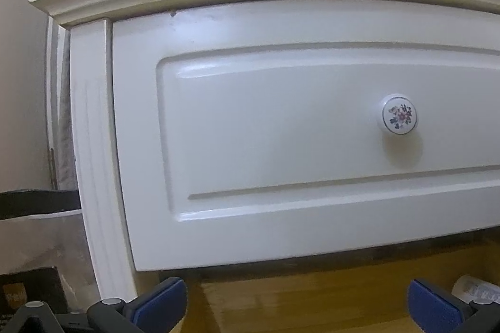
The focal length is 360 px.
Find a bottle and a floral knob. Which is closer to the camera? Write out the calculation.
Bottle: pixel (486, 292), depth: about 34.6 cm
Floral knob: pixel (398, 113), depth: about 22.4 cm
Compare the depths: 22.4 < 34.6
Closer to the camera: floral knob
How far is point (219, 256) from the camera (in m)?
0.24
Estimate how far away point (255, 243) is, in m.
0.25
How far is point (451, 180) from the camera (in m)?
0.26
